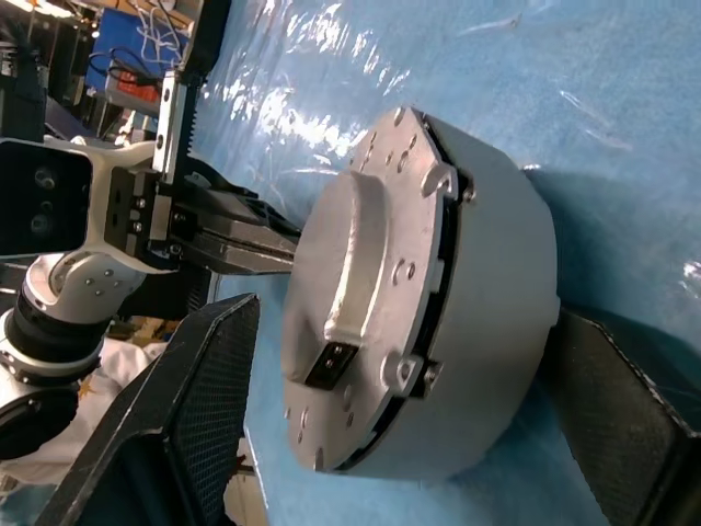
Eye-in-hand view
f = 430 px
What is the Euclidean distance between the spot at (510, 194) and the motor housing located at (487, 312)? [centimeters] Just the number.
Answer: 2.5
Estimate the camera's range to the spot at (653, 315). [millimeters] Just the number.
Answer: 82
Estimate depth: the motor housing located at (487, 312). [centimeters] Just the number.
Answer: 7.7
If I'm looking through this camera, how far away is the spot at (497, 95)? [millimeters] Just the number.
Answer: 131
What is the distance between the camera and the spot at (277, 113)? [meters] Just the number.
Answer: 0.330
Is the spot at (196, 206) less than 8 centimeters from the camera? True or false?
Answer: false
